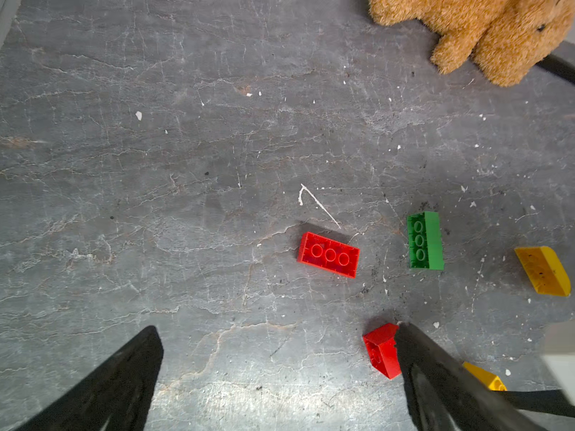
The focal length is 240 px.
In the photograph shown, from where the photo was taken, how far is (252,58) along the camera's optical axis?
307 mm

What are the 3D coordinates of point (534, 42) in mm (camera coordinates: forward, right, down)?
(345, 350, -230)

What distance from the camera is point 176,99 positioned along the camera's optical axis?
275 mm

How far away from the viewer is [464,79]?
39.1 centimetres

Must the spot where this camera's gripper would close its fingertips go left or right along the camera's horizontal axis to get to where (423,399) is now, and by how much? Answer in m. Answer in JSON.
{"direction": "right", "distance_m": 0.049}

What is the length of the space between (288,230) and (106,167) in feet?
0.671

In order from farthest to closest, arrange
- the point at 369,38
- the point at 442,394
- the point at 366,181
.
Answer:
the point at 369,38 > the point at 366,181 > the point at 442,394

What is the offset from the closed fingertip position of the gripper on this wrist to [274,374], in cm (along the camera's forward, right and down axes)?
(15.7, -1.1, 10.6)

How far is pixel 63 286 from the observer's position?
0.222 m

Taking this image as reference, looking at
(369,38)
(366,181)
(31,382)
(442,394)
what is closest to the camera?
(442,394)

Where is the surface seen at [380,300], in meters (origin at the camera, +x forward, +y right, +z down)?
(0.295, 0.110, 0.094)

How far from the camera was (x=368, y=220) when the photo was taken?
1.012 feet

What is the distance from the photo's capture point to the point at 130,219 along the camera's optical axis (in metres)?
0.244

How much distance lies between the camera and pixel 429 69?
377mm

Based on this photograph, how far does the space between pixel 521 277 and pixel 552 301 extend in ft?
0.183

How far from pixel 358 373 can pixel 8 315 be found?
0.341 metres

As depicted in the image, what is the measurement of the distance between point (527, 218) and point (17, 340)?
0.625m

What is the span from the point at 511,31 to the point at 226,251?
0.481 m

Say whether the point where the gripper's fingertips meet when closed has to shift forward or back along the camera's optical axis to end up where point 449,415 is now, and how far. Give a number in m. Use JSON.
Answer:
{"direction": "back", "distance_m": 0.019}

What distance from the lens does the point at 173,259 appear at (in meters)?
0.248

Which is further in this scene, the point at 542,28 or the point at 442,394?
the point at 542,28

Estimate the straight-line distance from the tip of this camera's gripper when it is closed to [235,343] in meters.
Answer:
0.178

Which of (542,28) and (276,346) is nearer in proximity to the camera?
(276,346)

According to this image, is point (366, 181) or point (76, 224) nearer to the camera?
point (76, 224)

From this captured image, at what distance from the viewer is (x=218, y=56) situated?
29.6 centimetres

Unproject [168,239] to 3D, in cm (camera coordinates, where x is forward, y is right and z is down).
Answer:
(25.0, -12.5, 2.2)

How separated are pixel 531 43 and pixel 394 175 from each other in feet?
0.891
